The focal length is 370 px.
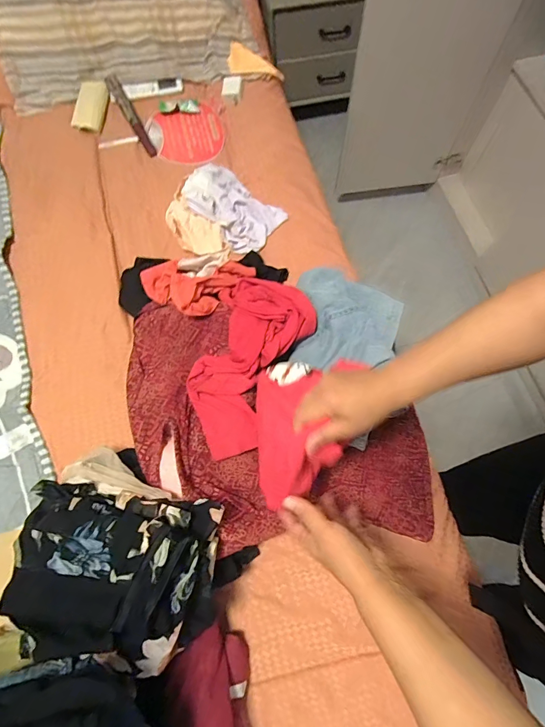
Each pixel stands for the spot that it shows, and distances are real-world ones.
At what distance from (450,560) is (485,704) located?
1.294 ft

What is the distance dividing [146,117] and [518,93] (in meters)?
1.164

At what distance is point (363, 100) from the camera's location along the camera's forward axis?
1.294m

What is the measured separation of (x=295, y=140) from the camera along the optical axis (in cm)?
100.9

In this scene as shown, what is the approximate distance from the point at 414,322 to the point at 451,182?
645 millimetres

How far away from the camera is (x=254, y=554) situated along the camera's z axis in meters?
0.664

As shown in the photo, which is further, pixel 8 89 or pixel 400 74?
pixel 400 74

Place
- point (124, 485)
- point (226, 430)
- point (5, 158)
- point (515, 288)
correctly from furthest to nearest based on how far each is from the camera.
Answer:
point (5, 158) → point (226, 430) → point (124, 485) → point (515, 288)

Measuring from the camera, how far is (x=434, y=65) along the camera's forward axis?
1.157 m

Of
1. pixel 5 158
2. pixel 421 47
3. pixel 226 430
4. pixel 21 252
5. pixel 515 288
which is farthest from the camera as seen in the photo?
pixel 421 47

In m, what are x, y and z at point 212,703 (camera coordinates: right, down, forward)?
(-0.081, 0.477, 0.522)

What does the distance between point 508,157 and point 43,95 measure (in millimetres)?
1526

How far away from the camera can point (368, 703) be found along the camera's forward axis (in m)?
0.587

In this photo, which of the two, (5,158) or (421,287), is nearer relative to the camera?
(5,158)

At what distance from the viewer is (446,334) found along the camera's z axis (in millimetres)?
374

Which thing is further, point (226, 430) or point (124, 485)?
point (226, 430)

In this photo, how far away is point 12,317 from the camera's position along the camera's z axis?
84.1 cm

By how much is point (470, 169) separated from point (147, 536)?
5.352 feet

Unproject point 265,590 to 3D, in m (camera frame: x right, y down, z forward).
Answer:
(-0.009, 0.404, 0.654)

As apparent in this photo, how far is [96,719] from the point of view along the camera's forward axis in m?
0.354

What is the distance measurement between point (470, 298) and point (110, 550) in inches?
58.38

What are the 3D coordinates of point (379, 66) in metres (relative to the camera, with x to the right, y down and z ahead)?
(0.357, -0.974, 1.189)

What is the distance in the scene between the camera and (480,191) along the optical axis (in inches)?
55.73
